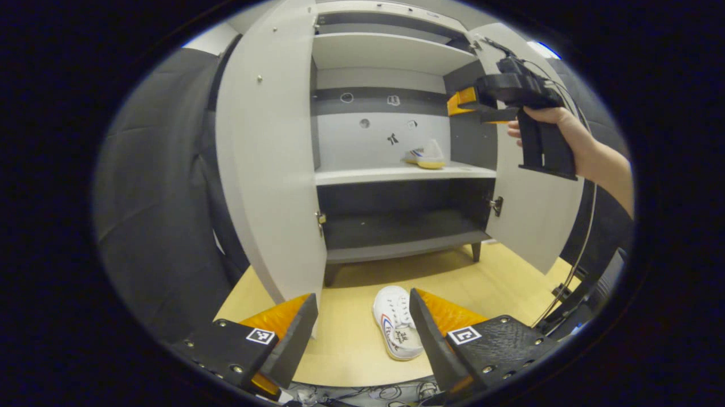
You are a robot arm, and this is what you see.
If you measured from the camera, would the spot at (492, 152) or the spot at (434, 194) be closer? the spot at (492, 152)
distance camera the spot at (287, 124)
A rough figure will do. approx. 0.20 m
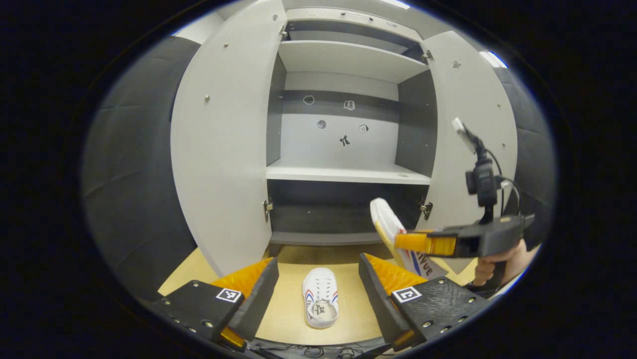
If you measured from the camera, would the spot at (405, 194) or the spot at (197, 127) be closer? the spot at (197, 127)
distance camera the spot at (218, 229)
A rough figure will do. approx. 0.17 m
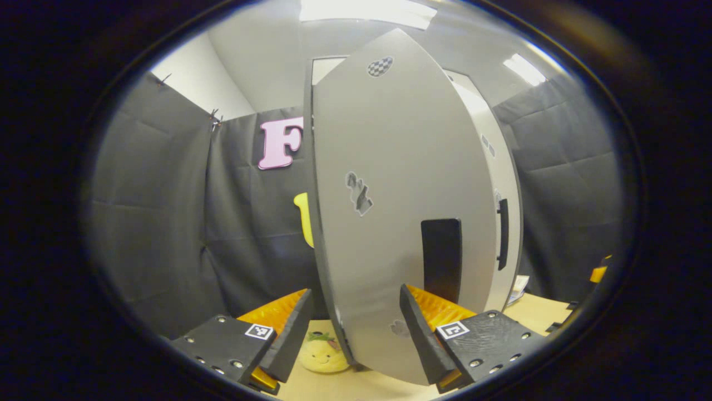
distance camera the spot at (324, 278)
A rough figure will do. approx. 0.30 m
